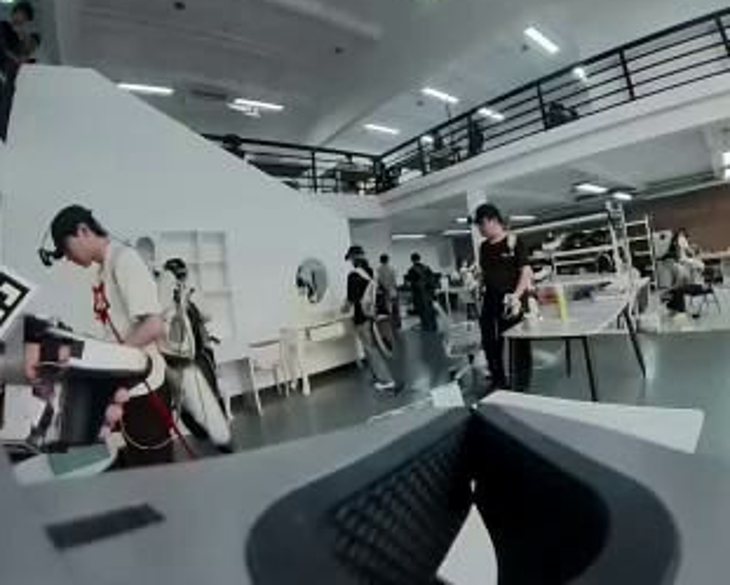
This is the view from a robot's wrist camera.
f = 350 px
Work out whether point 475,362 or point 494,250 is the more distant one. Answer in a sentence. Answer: My answer is point 475,362.
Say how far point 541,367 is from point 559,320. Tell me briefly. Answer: Around 1.37m.
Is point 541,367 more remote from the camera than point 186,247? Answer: No
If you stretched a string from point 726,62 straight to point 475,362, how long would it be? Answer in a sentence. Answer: It's about 4.47m.
